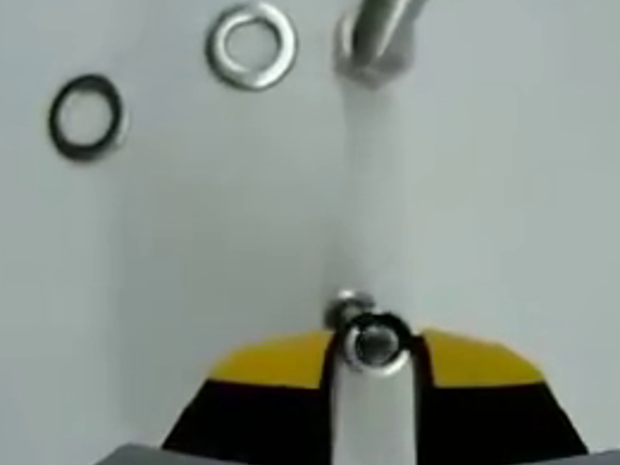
Question: Please identify which of point (x=451, y=251) and point (x=304, y=392) is nearest the camera.
Answer: Point (x=304, y=392).

Question: What's the range from the camera to point (x=475, y=94) (cm)?
Answer: Approx. 19.0 centimetres.

Question: I'd like to know the distance between point (x=115, y=172) and point (x=344, y=39). [cm]
Answer: Approx. 10.4 centimetres.

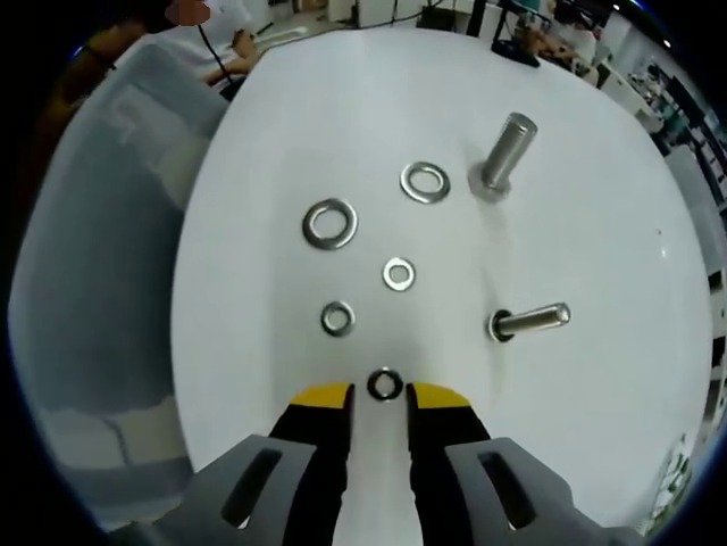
Question: Please identify which of point (x=432, y=399) and point (x=358, y=347) is nearest the camera.
Answer: Point (x=432, y=399).

Question: What's the range from the camera to point (x=239, y=383) (cm)?
Answer: Approx. 12.3 centimetres.

Question: I'd like to know the distance between point (x=539, y=324) and point (x=206, y=239). [cm]
Answer: Approx. 21.3 centimetres.

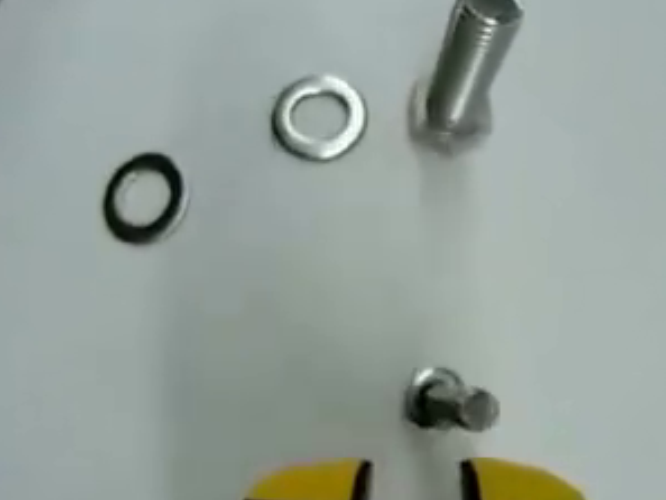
Question: Please identify which of point (x=440, y=79) and point (x=205, y=149) is nearest the camera.
Answer: Point (x=440, y=79).

Question: What's the range from the camera to point (x=185, y=110) (cm)?
Answer: Approx. 17.8 centimetres.

Question: I'd like to know the distance between point (x=185, y=110) and point (x=640, y=137). [cm]
Answer: Approx. 19.1 centimetres.

